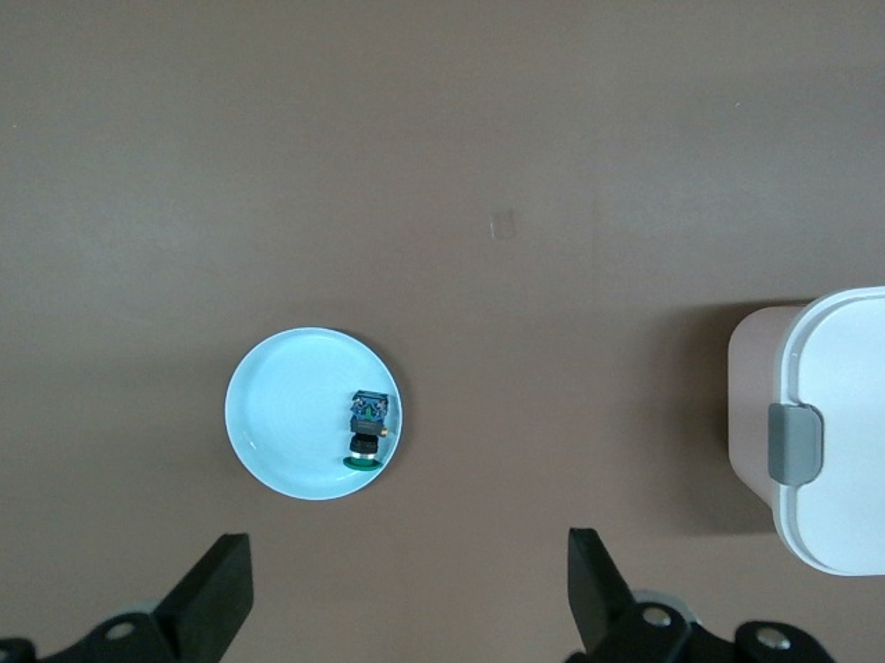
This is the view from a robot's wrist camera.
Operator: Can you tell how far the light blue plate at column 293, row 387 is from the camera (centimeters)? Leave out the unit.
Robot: 57.1
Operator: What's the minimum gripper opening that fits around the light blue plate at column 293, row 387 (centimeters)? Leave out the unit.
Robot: 18.3
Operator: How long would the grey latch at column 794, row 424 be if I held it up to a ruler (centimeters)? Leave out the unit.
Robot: 6.4
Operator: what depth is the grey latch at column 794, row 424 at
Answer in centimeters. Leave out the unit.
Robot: 41.4
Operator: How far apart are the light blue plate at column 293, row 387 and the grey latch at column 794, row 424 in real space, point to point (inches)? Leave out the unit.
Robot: 18.2
